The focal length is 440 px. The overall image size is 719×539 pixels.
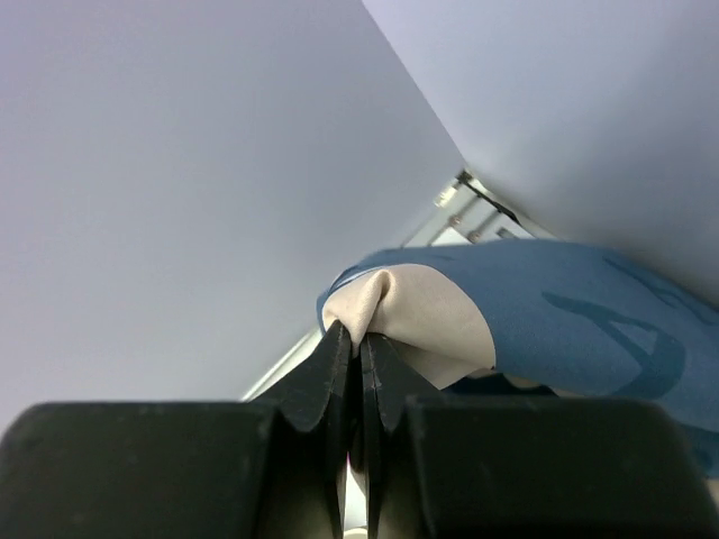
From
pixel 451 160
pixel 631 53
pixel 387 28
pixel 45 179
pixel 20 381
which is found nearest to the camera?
pixel 631 53

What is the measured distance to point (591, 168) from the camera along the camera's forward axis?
0.853ft

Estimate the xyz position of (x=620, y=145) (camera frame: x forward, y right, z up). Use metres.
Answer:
(0.219, 0.132, 0.061)

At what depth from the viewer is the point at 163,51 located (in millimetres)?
264

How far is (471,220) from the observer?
43.4 centimetres

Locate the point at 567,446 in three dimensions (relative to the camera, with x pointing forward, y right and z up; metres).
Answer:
(0.031, 0.015, -0.013)

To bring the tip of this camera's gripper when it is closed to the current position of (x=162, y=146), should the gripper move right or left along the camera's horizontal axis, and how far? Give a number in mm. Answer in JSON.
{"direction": "left", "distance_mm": 130}

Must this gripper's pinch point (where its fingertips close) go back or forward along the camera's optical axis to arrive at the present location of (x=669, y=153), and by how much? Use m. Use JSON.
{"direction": "forward", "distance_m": 0.048}

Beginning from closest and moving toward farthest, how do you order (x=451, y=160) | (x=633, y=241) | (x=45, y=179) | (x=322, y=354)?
(x=322, y=354), (x=45, y=179), (x=633, y=241), (x=451, y=160)

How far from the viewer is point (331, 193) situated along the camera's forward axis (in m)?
0.389

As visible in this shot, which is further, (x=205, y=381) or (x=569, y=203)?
(x=205, y=381)

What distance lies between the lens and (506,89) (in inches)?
10.25

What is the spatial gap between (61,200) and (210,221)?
9.9cm

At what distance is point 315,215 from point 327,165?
0.047m

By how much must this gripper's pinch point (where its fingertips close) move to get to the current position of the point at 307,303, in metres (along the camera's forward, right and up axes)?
(0.307, -0.050, -0.016)

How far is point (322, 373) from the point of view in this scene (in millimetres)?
94

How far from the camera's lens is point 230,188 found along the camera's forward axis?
0.338 meters

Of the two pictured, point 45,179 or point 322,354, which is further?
point 45,179

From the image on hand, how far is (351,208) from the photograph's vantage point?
409 millimetres

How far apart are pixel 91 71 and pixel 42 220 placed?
0.336 ft

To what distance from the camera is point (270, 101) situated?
313mm

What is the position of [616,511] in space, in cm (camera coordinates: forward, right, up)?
(2.9, 1.7, -1.6)

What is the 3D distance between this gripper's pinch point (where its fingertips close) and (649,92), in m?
0.151

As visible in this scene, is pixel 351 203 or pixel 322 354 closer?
pixel 322 354

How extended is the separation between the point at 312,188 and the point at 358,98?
8.1 centimetres

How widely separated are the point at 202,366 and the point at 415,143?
296mm
